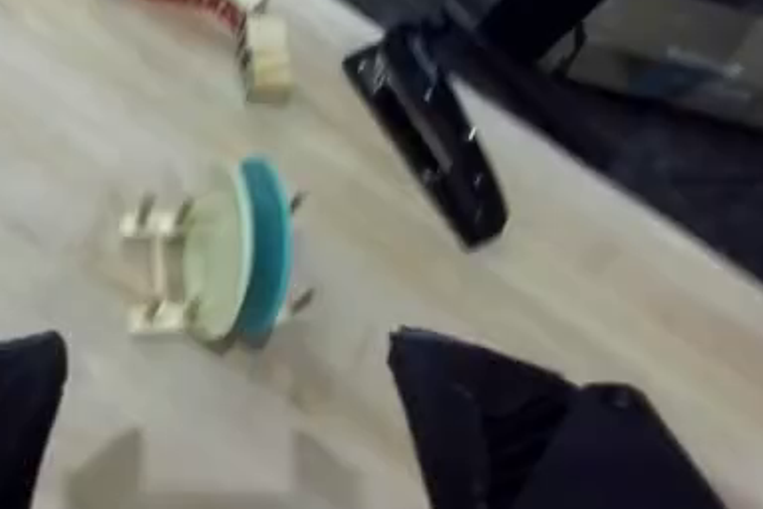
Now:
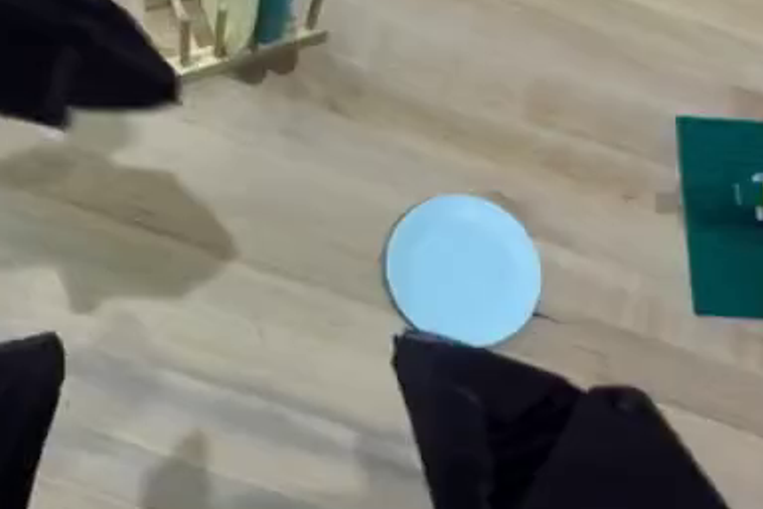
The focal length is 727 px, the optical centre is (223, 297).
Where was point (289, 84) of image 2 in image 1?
[255, 364]
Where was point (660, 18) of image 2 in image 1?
[646, 385]
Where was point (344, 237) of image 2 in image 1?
out of view
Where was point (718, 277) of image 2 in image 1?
out of view
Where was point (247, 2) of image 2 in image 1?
[230, 304]
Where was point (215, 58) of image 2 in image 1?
[184, 322]
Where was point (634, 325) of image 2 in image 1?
out of view
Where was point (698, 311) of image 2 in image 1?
out of view
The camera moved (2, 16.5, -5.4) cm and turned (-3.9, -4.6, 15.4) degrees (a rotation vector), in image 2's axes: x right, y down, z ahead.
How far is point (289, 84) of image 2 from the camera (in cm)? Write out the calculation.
Same point in image 1: (255, 364)
Lens distortion: small
With the camera's turn undone = (255, 364) rotated by (3.9, 4.6, -15.4) degrees = (323, 296)
Disparity in y = 296 - 84 = 212 px
Pixels from centre = 296 - 297 = -1 px
Depth = (focal length × move down - pixels from centre × move ahead) / disparity = (727 × 16.5 - (-1) × (-5.4)) / 212 = (11995.5 - 5.4) / 212 = 11990.1 / 212 = 56.6 cm
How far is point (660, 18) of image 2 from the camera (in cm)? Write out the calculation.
Same point in image 1: (646, 385)
Lens distortion: small
With the camera's turn undone = (646, 385) rotated by (3.9, 4.6, -15.4) degrees = (729, 210)
Disparity in y = 210 - 18 = 192 px
Pixels from centre = 210 - 297 = -87 px
Depth = (focal length × move down - pixels from centre × move ahead) / disparity = (727 × 16.5 - (-87) × (-5.4)) / 192 = (11995.5 - 469.8) / 192 = 11525.7 / 192 = 60.0 cm
